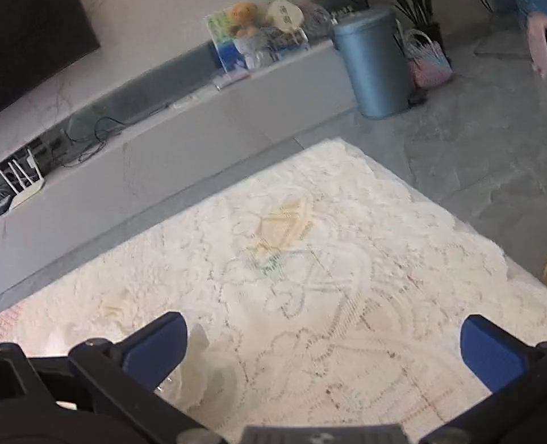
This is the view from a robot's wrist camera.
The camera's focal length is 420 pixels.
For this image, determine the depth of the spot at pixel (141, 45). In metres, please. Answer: Roughly 1.61 m.
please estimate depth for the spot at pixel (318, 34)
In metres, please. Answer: 1.64 m or so.
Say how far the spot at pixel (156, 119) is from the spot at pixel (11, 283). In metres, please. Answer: 1.00 m
